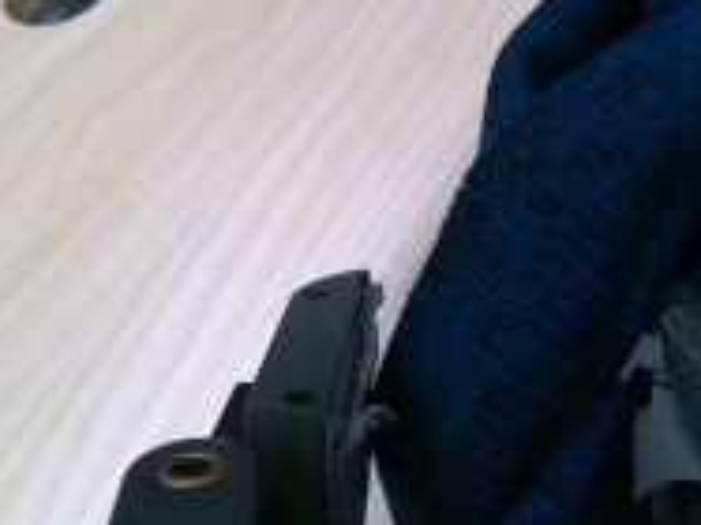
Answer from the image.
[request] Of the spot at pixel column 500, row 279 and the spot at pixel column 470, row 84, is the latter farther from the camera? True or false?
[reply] true
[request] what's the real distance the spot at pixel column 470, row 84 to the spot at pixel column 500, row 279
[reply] 0.244 m
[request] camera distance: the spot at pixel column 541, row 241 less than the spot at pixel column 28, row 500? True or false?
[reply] true
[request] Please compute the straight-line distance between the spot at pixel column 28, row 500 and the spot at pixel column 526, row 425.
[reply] 0.209 m
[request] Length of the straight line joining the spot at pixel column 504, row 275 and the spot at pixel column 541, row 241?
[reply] 0.005 m
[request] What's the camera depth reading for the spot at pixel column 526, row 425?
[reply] 0.087 m
